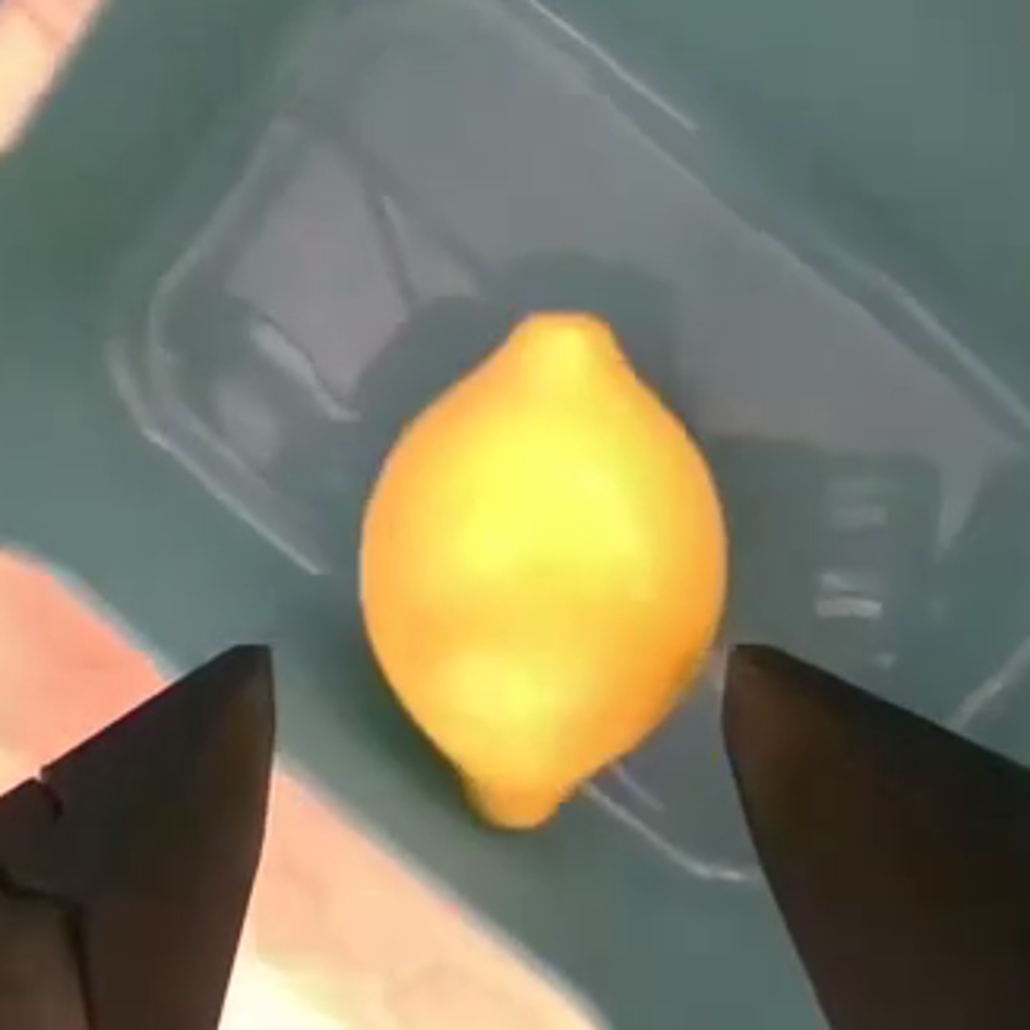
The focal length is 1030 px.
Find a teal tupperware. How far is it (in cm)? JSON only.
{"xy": [1015, 320], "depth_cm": 13.4}
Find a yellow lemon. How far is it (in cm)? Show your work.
Location: (545, 570)
Edges: (418, 416), (665, 716)
Span in the image = sqrt((665 - 418)**2 + (716 - 416)**2) = 389 px
Real span ~ 4.8 cm
Distance = focal length * real span / span in the image = 1030 * 4.8 / 389 = 12.7 cm
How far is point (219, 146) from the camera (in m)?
0.14
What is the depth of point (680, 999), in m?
0.16
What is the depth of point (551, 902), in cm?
15.8
